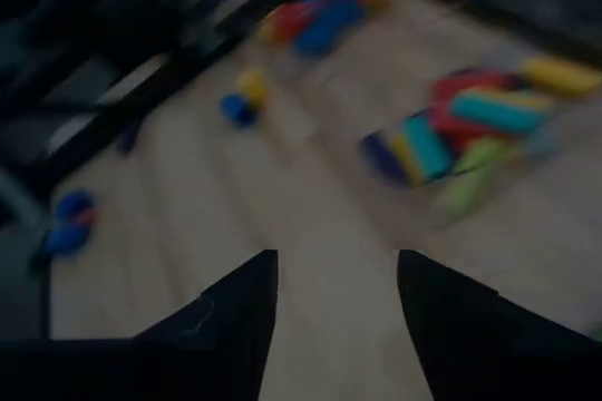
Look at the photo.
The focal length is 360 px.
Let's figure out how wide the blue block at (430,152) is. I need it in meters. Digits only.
0.032
